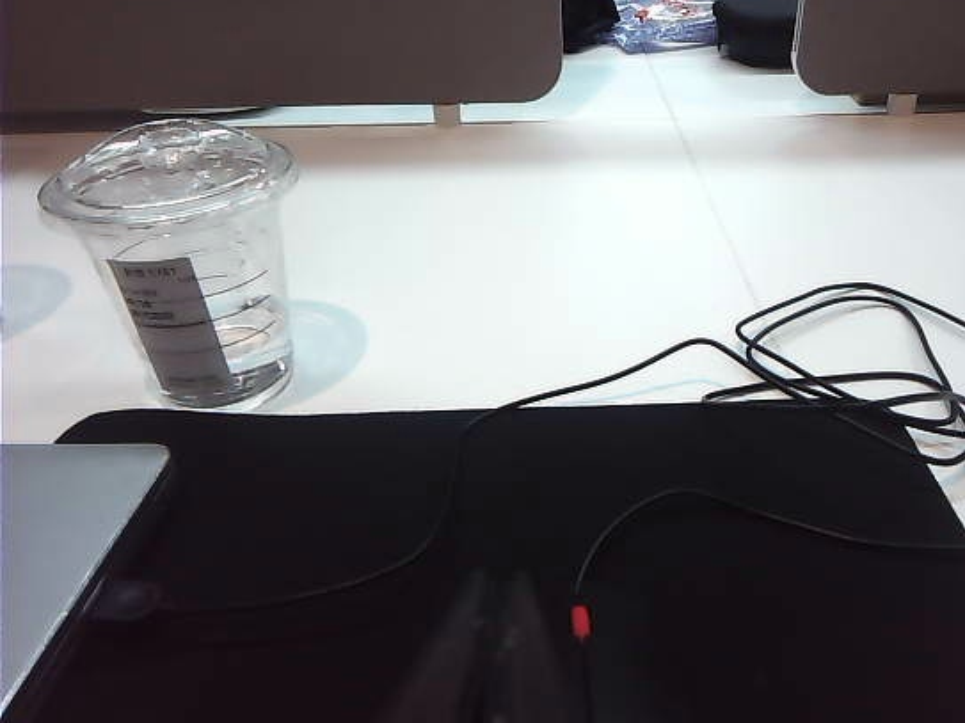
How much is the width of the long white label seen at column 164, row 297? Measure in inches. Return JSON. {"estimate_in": 1.2}
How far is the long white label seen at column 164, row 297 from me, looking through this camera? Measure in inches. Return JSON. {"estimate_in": 12.7}
